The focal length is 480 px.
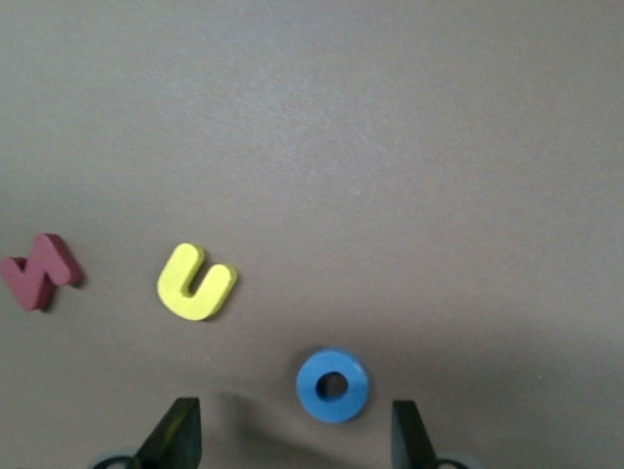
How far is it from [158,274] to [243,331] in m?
0.039

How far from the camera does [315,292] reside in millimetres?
176

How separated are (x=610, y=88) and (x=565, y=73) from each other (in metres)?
0.016

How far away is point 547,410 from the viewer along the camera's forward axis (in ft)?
0.535

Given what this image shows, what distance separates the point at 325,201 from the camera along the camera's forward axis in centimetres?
17.6

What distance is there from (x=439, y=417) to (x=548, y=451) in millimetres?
40

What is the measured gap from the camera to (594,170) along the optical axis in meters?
0.162

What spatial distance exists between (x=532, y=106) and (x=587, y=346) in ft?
0.283

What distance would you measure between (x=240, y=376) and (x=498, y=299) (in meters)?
0.098

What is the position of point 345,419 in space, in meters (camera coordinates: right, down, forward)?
(0.012, 0.065, 0.166)

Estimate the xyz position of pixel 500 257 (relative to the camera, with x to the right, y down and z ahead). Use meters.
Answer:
(0.066, 0.008, 0.166)

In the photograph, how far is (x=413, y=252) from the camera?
171 mm

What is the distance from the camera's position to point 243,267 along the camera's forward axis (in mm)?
180

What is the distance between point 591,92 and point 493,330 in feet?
0.294

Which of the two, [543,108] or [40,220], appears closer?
[543,108]

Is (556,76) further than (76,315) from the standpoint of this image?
No

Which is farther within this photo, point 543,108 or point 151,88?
point 151,88

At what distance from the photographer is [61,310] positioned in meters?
0.190

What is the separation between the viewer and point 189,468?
0.145 meters

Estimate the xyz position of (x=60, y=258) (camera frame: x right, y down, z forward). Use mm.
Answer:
(-94, 9, 183)

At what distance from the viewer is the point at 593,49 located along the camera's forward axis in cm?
16.3
